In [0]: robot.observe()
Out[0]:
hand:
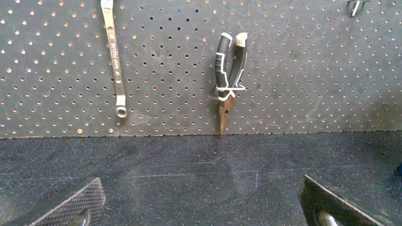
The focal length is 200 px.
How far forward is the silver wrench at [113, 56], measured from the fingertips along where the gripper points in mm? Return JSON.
{"value_mm": 223}
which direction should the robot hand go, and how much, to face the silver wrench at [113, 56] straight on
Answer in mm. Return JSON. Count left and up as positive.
{"left_mm": 137, "up_mm": 16}
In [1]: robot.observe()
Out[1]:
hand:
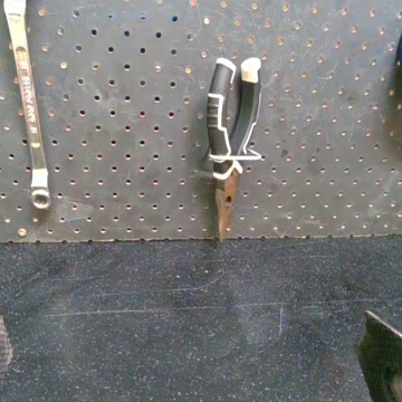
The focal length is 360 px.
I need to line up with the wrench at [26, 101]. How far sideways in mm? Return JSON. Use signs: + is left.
{"left_mm": 137}
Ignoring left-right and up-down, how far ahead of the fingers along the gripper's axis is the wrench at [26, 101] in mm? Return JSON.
{"value_mm": 223}
